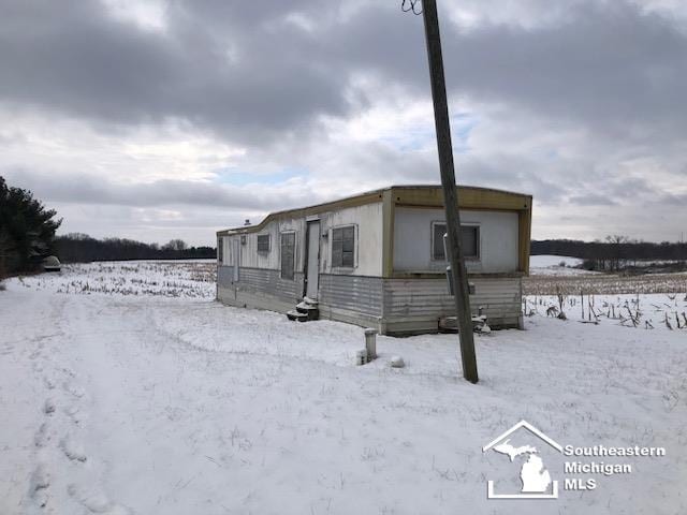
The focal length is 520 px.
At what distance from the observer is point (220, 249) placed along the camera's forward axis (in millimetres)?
24078

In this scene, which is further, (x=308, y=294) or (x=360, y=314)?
(x=308, y=294)

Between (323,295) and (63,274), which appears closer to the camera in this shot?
(323,295)

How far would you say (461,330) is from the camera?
703 centimetres

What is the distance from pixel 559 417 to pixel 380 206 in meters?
6.48

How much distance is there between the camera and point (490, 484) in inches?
166

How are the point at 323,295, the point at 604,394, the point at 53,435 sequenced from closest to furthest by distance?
the point at 53,435, the point at 604,394, the point at 323,295

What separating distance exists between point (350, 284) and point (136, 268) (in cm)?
4712

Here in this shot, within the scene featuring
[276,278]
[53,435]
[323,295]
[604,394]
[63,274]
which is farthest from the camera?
[63,274]

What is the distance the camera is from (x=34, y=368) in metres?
8.02

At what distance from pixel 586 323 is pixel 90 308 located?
15.6m

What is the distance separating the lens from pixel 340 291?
1295 cm

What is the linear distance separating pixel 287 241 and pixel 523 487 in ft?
41.6

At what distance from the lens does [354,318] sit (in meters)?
12.2

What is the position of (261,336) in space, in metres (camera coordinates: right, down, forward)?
(-1.74, 1.67, 11.12)

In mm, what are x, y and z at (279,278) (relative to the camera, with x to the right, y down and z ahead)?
(-2057, 674, 16906)

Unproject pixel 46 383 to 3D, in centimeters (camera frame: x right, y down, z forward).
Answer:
(-402, 171, 712)

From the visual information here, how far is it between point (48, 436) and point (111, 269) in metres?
50.5

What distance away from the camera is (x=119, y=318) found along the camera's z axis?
15.2m

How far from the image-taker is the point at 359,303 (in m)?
12.1

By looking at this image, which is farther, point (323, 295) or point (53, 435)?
point (323, 295)

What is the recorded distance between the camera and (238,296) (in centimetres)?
2117

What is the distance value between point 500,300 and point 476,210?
87.4 inches
